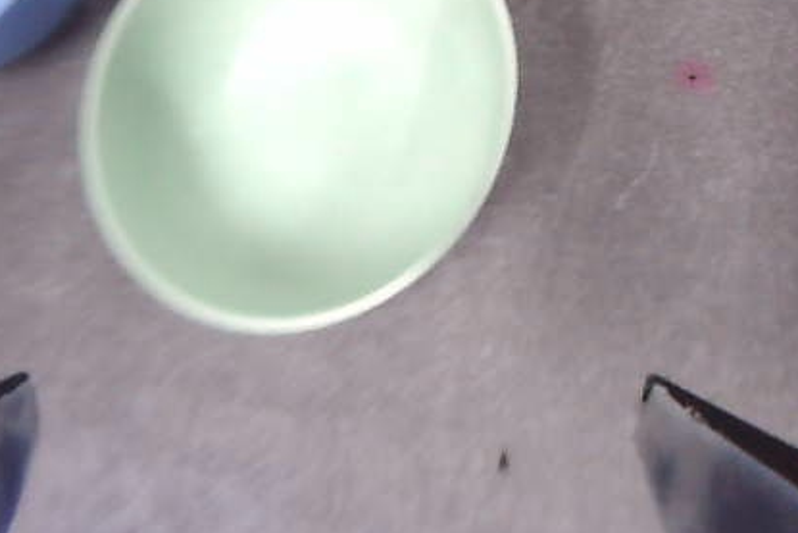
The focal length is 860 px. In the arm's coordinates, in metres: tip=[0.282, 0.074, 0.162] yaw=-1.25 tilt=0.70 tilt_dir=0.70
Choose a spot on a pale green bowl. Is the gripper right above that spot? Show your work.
Pale green bowl: at (299, 99)
Spot straight below the gripper: (478, 434)
Gap right in the picture ≈ -0.058 m
Gap up in the picture ≈ 0.115 m
Picture right, in the arm's axes = (cos(yaw), sin(yaw)) = (cos(-1.25), sin(-1.25)) = (0.315, -0.949)
Picture up, in the arm's axes = (-sin(yaw), cos(yaw)) = (0.949, 0.315)
Move = gap right × picture right + gap up × picture up = -0.058 × (0.315, -0.949) + 0.115 × (0.949, 0.315) = (0.091, 0.091) m
Goal = tip + move = (0.282, 0.074) + (0.091, 0.091) = (0.373, 0.165) m
Length of the move = √(0.091² + 0.091²) = 0.129 m
Lined up (within 0.02 m)? 0.129 ≥ 0.02, so no
